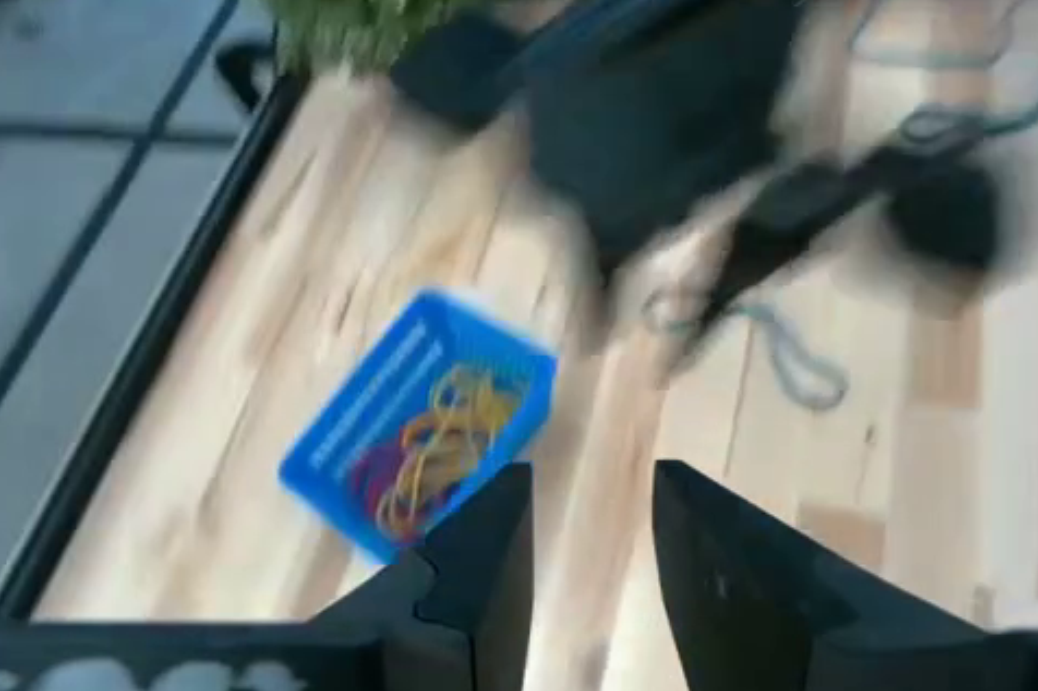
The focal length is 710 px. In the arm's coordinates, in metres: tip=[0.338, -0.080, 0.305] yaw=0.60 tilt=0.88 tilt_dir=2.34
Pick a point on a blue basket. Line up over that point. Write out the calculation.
Blue basket: at (439, 334)
Going straight down, the gripper lands at: (673, 688)
Offset right in the picture ≈ -0.136 m
Offset up in the picture ≈ 0.223 m
Picture right, in the arm's axes = (cos(yaw), sin(yaw)) = (cos(0.60), sin(0.60)) = (0.825, 0.565)
Picture up, in the arm's axes = (-sin(yaw), cos(yaw)) = (-0.565, 0.825)
Move = offset right × picture right + offset up × picture up = -0.136 × (0.825, 0.565) + 0.223 × (-0.565, 0.825) = (-0.238, 0.107) m
Target = tip + move = (0.338, -0.080) + (-0.238, 0.107) = (0.100, 0.027) m
Distance to move = √((-0.238)² + 0.107²) = 0.261 m
Lined up already (within 0.02 m)? 0.261 ≥ 0.02, so no
